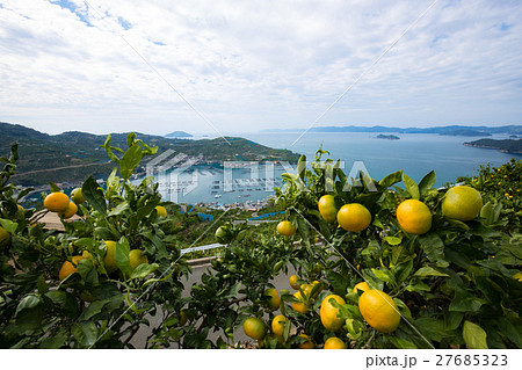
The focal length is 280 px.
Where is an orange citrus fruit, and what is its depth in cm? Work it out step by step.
Location: (379, 310)
Endpoints: (363, 292), (396, 328)
Size in the image = sqrt((396 - 363)**2 + (328 - 292)**2) = 49 px
Real size ~ 6.8 cm
Distance from the camera = focal length * real size / size in the image = 280 * 6.8 / 49 = 38.9 cm
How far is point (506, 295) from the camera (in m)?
0.400
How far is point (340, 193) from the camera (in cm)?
48.8
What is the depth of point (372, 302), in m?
0.397
